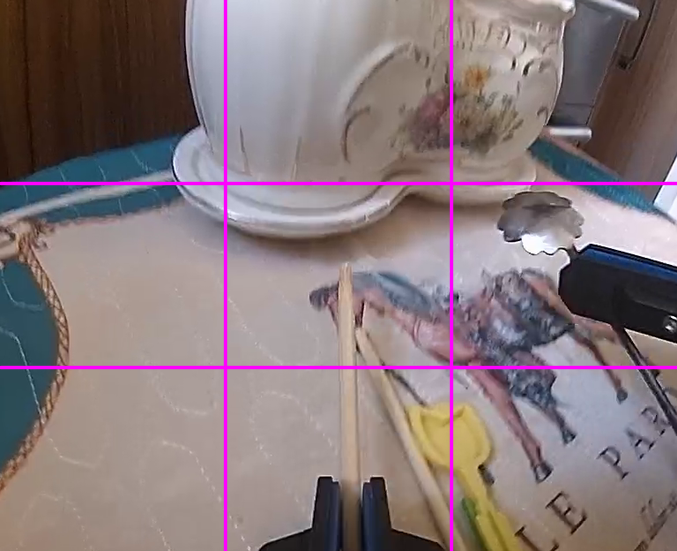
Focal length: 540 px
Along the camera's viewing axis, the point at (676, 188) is 108 cm out.
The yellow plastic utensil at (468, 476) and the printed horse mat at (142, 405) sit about 10 cm from each other.
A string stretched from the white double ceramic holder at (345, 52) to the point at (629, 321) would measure 12 cm.
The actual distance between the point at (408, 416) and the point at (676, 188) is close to 122 cm.
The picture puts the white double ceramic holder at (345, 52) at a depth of 16 cm.
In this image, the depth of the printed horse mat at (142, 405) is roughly 15 cm.
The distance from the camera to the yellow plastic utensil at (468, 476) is 15 cm.
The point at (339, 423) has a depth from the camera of 16 cm.
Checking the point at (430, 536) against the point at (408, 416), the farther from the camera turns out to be the point at (408, 416).
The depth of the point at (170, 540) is 12 cm.
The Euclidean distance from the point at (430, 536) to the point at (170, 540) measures 7 cm.
